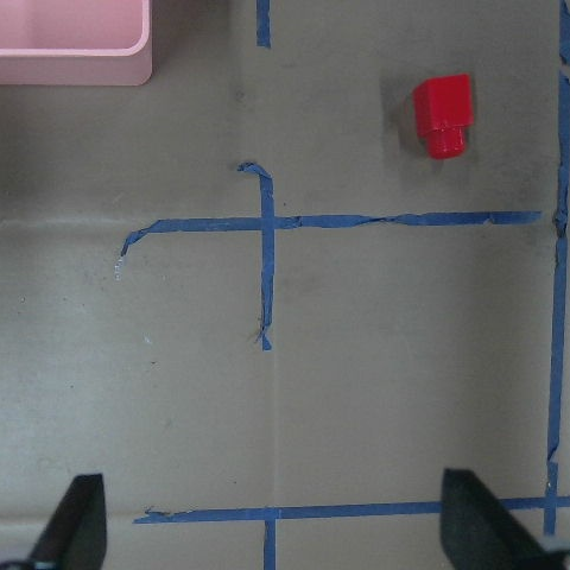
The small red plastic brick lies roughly 13.4 in from the fingertips.
